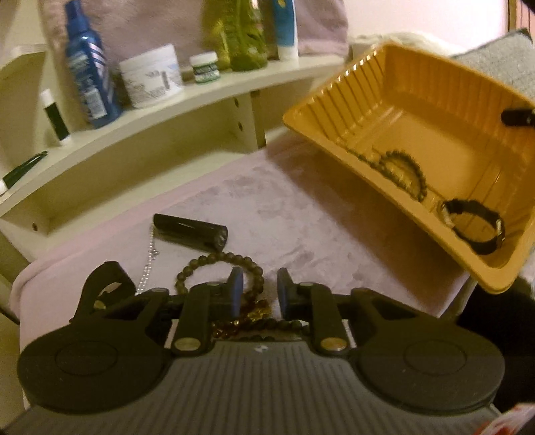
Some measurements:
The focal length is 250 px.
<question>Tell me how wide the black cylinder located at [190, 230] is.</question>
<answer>Roughly 2.2 cm</answer>
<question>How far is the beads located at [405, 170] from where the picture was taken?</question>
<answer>Roughly 22.7 cm</answer>
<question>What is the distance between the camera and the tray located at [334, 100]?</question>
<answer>Roughly 26.2 cm</answer>
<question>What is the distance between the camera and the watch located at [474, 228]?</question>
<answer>Roughly 16.7 cm</answer>
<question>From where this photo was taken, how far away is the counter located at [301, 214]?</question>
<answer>Roughly 21.7 cm</answer>
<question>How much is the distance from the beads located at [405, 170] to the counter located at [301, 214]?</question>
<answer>Roughly 12.1 cm</answer>
